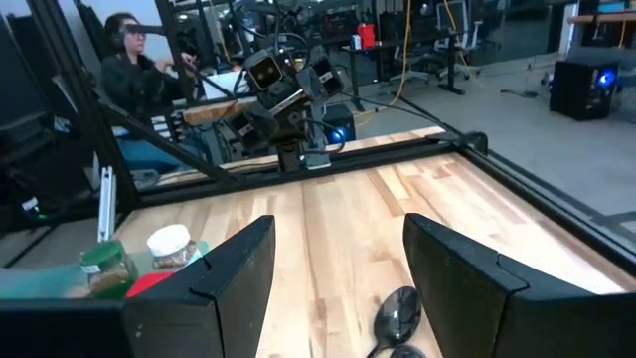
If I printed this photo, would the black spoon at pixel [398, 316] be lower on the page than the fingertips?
yes
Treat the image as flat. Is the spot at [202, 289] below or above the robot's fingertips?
below
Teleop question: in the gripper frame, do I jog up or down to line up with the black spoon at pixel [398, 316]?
down
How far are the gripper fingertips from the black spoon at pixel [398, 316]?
about 0.27 m
